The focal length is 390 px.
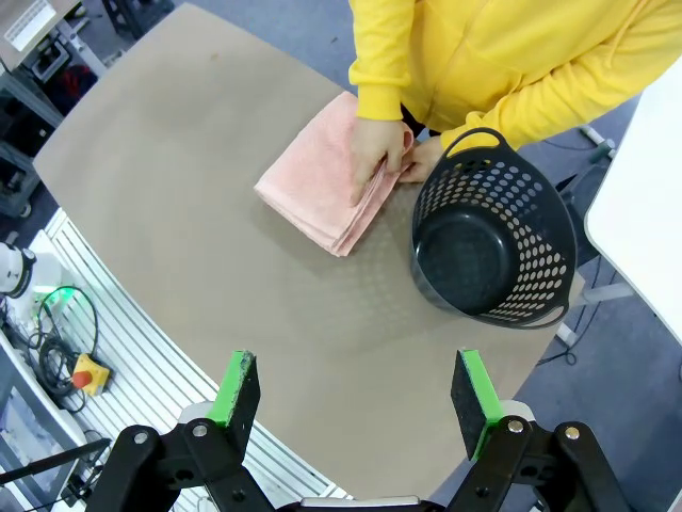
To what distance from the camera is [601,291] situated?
0.964 meters

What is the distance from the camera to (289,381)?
0.653 m

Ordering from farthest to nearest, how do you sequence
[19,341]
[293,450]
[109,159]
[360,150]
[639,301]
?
[639,301] > [19,341] > [109,159] > [293,450] > [360,150]

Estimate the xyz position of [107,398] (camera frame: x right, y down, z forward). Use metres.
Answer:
(-0.582, 0.335, 0.791)

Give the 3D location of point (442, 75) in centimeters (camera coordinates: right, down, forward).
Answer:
(17.9, -33.4, 62.0)

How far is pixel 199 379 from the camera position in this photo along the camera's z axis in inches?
31.28

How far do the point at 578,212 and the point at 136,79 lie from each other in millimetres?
1407

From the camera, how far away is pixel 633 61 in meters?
0.372

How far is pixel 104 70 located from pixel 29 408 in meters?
1.636

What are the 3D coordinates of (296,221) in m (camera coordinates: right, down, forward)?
(-0.078, -0.070, 0.648)

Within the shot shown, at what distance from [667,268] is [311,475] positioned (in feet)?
3.078

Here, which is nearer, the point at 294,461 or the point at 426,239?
the point at 426,239

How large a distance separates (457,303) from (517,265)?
130mm

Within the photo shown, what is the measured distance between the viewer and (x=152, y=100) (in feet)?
2.509

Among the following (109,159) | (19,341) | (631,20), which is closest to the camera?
(631,20)

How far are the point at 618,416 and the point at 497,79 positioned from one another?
1701 millimetres

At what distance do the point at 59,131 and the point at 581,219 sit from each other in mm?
1623

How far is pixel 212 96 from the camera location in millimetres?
760

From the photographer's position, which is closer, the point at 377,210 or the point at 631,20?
the point at 631,20

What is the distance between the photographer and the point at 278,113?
0.746m

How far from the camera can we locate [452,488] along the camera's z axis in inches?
55.63

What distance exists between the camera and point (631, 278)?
2.197ft

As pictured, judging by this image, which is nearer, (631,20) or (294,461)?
(631,20)
